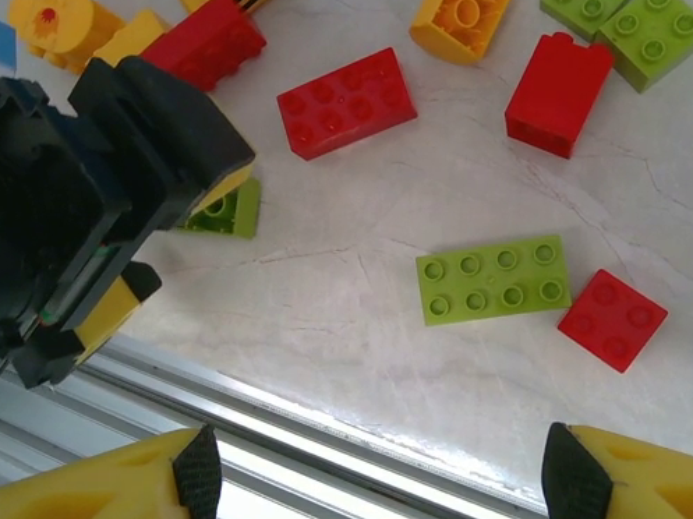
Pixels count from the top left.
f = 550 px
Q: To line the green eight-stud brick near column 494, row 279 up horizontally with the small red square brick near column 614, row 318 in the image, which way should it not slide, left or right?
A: left
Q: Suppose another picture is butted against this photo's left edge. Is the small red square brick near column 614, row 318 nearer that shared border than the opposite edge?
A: no
